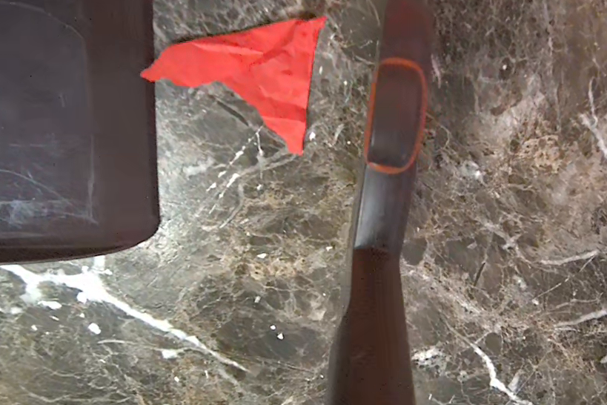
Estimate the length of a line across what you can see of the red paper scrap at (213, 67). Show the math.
Actual span ≈ 6.9 cm
Edges: (158, 58), (309, 85)
Span in pixels = √((309 − 158)² + (85 − 58)²) = 153 px
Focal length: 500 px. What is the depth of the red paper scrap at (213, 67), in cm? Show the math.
Distance from the camera = focal length × actual span ÷ span in pixels = 500 × 6.9 ÷ 153 = 22.5 cm
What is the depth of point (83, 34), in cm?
21.2
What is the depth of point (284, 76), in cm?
23.8
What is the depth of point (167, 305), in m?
0.277
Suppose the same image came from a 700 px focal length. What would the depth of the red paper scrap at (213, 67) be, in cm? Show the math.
Distance from the camera = focal length × actual span ÷ span in pixels = 700 × 6.9 ÷ 153 = 31.6 cm
